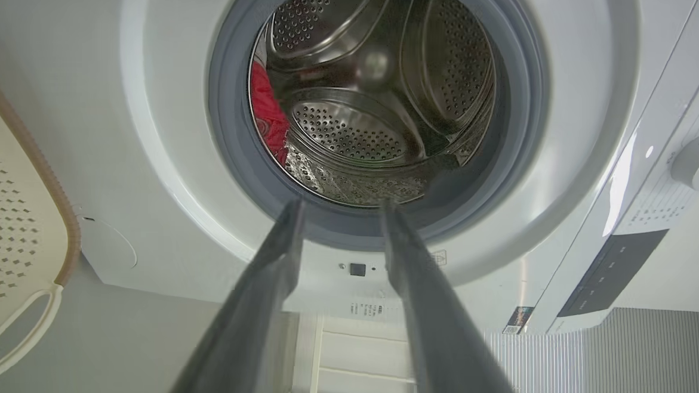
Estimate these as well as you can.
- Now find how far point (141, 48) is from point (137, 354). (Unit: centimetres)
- 66.1 centimetres
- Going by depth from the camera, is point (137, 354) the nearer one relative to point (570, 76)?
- no
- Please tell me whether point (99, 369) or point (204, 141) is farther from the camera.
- point (99, 369)
